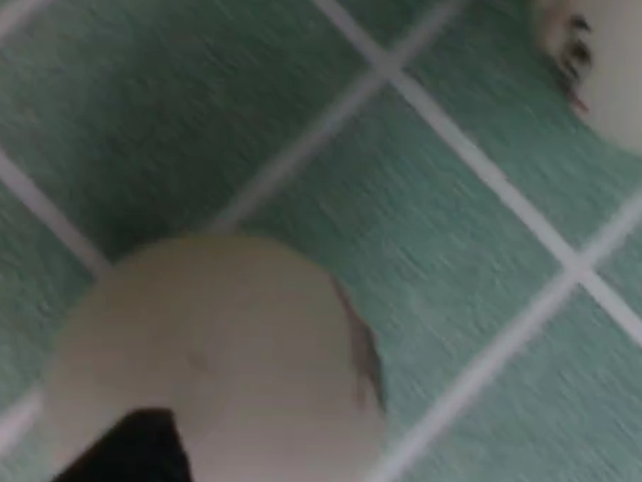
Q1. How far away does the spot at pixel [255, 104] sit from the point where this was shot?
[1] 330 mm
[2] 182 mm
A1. [2]

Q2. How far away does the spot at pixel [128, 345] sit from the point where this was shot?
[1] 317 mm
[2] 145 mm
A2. [2]

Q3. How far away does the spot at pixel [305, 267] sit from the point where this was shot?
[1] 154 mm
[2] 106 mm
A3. [1]

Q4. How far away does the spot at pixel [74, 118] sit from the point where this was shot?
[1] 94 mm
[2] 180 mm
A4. [2]

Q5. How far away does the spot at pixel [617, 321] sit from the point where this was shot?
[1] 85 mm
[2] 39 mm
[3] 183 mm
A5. [3]

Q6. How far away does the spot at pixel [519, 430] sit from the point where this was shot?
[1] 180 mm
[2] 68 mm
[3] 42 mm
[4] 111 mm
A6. [1]

